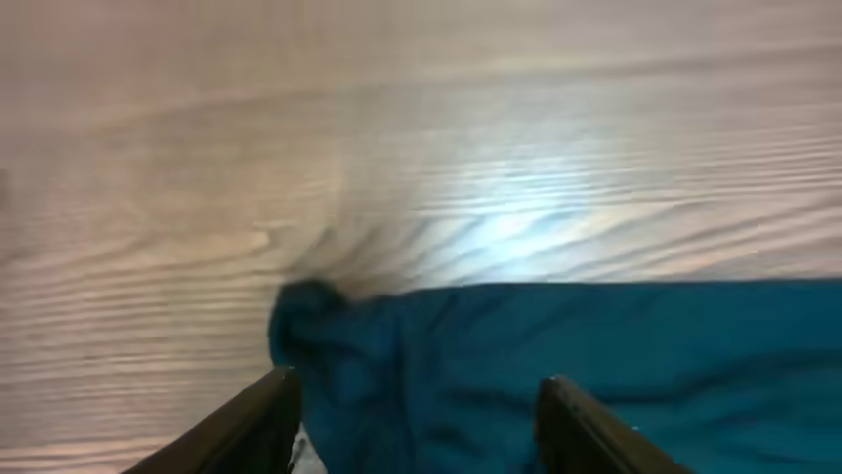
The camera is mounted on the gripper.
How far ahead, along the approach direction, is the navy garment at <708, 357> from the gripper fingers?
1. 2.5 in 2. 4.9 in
2

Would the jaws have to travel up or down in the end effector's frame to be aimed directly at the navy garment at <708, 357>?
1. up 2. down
2

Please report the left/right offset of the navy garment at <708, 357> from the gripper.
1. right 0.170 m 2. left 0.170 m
1

